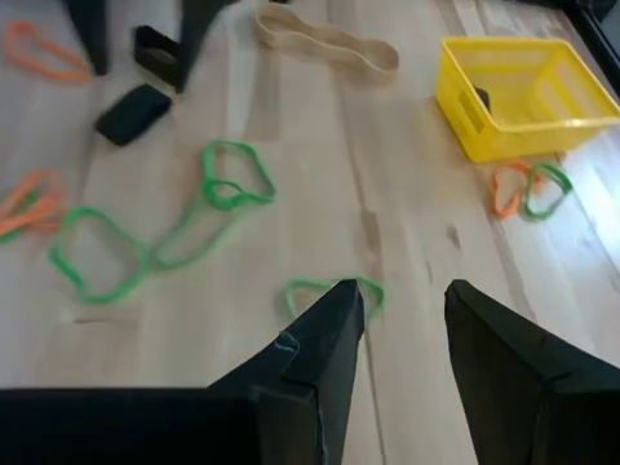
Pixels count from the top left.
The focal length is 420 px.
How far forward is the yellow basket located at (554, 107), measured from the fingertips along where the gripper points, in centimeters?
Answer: Roughly 36 centimeters.
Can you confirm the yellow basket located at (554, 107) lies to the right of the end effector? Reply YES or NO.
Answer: YES.
